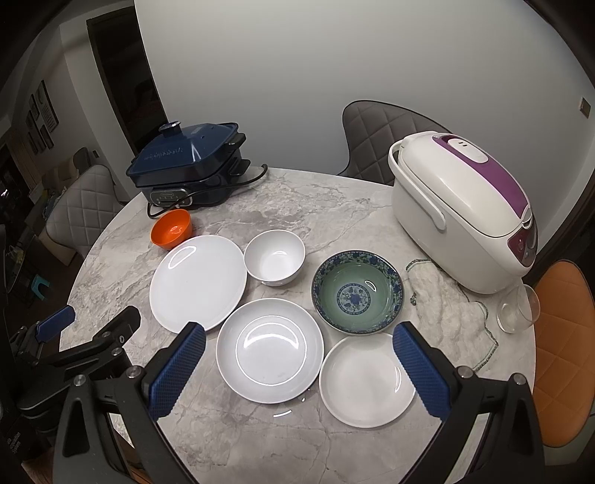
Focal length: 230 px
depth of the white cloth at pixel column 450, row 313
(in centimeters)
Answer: 31.3
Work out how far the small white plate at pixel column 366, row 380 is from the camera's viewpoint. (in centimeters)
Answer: 29.6
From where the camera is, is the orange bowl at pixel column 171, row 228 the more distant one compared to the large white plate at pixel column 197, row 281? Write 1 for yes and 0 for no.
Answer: 1
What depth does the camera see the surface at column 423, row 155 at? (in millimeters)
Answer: 300
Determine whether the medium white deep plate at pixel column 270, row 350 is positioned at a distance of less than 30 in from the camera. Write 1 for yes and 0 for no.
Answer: 1
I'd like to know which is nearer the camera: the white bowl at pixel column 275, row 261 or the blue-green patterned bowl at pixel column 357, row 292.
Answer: blue-green patterned bowl
